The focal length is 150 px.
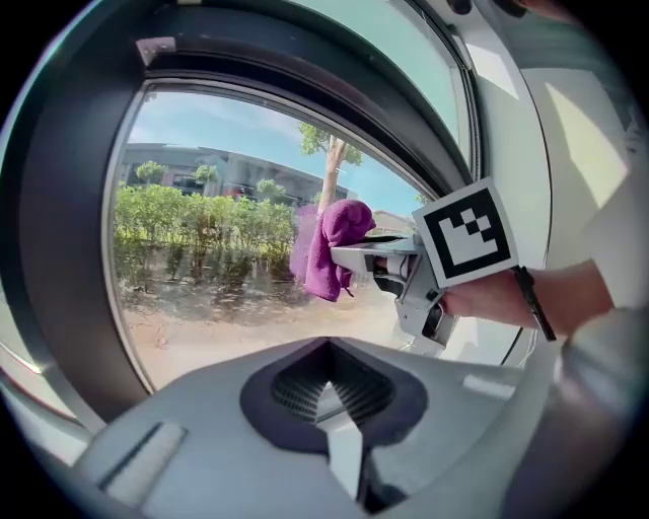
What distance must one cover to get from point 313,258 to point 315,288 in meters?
0.04

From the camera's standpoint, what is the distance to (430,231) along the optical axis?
10.5 cm

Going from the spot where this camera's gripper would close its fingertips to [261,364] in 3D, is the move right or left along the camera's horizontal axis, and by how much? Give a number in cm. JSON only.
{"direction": "left", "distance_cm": 4.0}

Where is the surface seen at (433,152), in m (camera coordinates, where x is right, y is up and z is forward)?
(0.236, 0.238, 0.249)

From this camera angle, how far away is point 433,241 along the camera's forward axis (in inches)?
4.14

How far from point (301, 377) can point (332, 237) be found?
0.16 meters

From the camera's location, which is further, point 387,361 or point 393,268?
point 393,268

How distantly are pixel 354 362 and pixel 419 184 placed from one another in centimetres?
46.0

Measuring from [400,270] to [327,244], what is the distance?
0.10m

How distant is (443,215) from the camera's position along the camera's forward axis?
3.79 inches

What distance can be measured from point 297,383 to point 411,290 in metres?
0.12

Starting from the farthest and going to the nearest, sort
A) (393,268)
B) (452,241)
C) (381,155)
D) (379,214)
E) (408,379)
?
(379,214)
(381,155)
(393,268)
(452,241)
(408,379)

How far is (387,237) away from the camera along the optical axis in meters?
0.20

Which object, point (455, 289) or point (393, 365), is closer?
point (393, 365)

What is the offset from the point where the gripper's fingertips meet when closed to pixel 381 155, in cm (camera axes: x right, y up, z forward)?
(11.1, 27.5, 16.0)

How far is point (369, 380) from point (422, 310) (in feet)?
0.36

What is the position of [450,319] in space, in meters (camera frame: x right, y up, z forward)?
(0.148, -0.069, 0.144)

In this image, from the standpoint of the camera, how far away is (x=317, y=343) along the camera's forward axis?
9.6 cm

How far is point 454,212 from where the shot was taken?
9.1 cm

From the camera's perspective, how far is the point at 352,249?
18.5 centimetres

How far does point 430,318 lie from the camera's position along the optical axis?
0.15m

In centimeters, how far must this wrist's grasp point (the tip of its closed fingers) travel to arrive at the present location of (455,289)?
13.1

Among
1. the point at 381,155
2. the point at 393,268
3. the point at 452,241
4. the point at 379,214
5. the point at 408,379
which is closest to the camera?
the point at 408,379

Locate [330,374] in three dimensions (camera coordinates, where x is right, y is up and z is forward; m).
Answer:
(0.004, -0.084, 0.099)

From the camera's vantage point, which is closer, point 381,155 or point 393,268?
point 393,268

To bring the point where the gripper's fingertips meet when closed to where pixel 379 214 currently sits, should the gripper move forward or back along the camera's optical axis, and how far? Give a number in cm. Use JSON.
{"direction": "forward", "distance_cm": 29.1}

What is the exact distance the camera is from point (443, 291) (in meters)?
0.11
